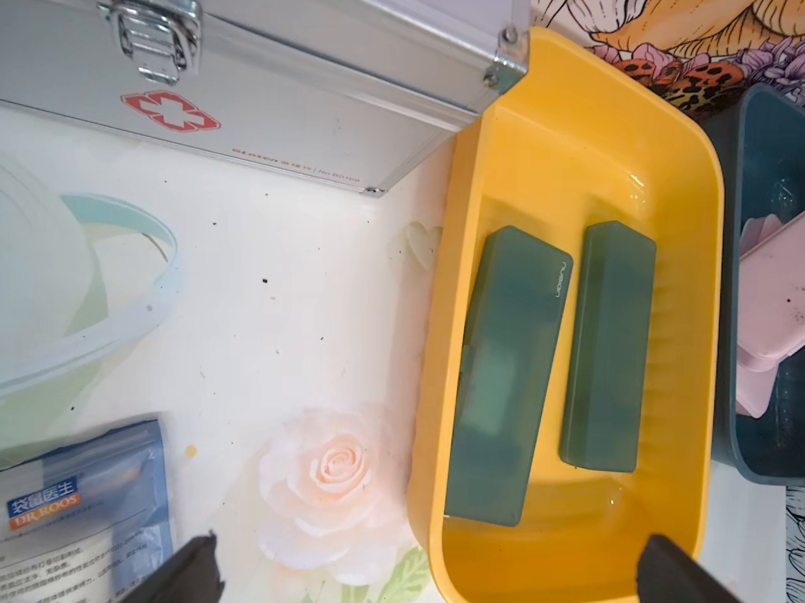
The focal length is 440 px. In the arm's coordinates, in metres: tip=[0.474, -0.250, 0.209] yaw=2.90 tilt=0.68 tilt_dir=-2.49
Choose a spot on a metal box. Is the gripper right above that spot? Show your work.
Metal box: at (298, 77)
Where the gripper would land: (290, 417)
Error right in the image ~ -0.014 m
Error up in the image ~ 0.145 m
Image right, in the arm's axes = (cos(yaw), sin(yaw)) = (cos(2.90), sin(2.90)) = (-0.971, 0.239)
Image up, in the arm's axes = (-sin(yaw), cos(yaw)) = (-0.239, -0.971)
Move = error right * image right + error up * image up = -0.014 * (-0.971, 0.239) + 0.145 * (-0.239, -0.971) = (-0.021, -0.144) m
Target = tip + move = (0.474, -0.250) + (-0.021, -0.144) = (0.453, -0.394) m
Distance to move = sqrt((-0.021)**2 + (-0.144)**2) = 0.146 m
Lined up (within 0.02 m)? 0.146 >= 0.02, so no
